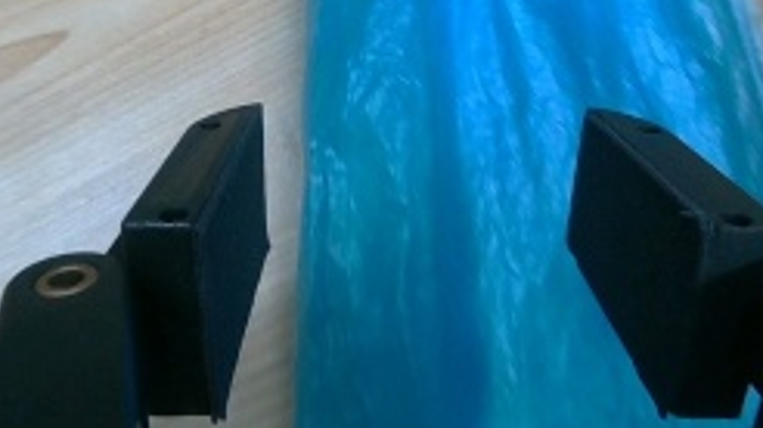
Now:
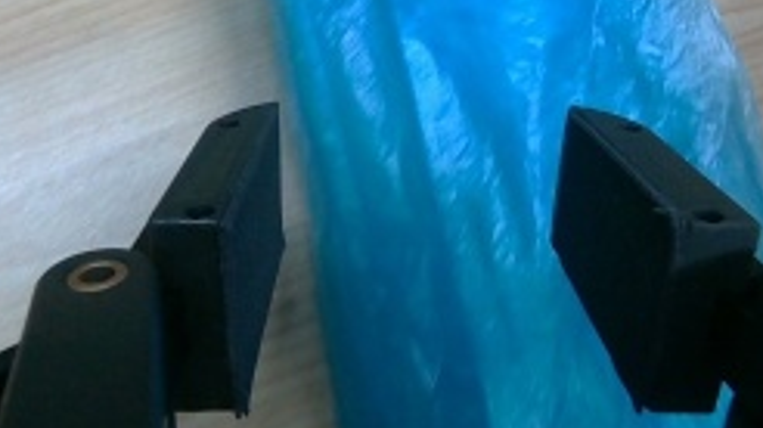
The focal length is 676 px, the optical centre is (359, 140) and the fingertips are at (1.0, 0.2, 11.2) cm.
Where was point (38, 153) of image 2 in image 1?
[38, 229]
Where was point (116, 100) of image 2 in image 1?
[103, 171]
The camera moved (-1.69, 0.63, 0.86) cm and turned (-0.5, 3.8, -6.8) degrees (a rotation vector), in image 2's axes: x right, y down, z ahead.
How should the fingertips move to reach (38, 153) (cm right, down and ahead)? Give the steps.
Match in image 1: (38, 229)
Lens distortion: small
With the camera's turn undone = (38, 229) rotated by (0.5, -3.8, 6.8) degrees = (-27, 183)
Shift in x = -27 − 38 = -65 px
Pixels from centre = -27 − 359 = -386 px
Depth = (focal length × move right − pixels from centre × move ahead) ÷ shift = (676 × (-1.69) − (-386) × 0.86) ÷ (-65) = (-1142.44 − (-331.96)) ÷ (-65) = -810.48 ÷ (-65) = 12.5 cm
Right of the camera = (x − centre x) × depth ÷ focal length = (38 − 359) × 12.5 ÷ 676 = -5.9 cm
Down from the camera = (y − centre y) × depth ÷ focal length = (153 − 140) × 12.5 ÷ 676 = 0.2 cm
From the fingertips = (right, down, depth) − fingertips = (-5.9, 0.2, 12.5) − (1.0, 0.2, 11.2) = (-6.9, 0.0, 1.3) cm
Would closing now pinch that exact spot? no
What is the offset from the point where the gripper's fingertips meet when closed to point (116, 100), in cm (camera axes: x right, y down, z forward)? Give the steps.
Match in image 1: (103, 171)
Lens distortion: small
With the camera's turn undone = (103, 171) rotated by (0.5, -3.8, 6.8) degrees = (49, 132)
Shift in x = 49 − 116 = -67 px
Pixels from centre = 49 − 359 = -310 px
Depth = (focal length × move right − pixels from centre × move ahead) ÷ shift = (676 × (-1.69) − (-310) × 0.86) ÷ (-67) = (-1142.44 − (-266.6)) ÷ (-67) = -875.84 ÷ (-67) = 13.1 cm
Right of the camera = (x − centre x) × depth ÷ focal length = (116 − 359) × 13.1 ÷ 676 = -4.7 cm
Down from the camera = (y − centre y) × depth ÷ focal length = (100 − 140) × 13.1 ÷ 676 = -0.8 cm
From the fingertips = (right, down, depth) − fingertips = (-4.7, -0.8, 13.1) − (1.0, 0.2, 11.2) = (-5.7, -1.0, 1.9) cm
Would closing now pinch that exact spot? no
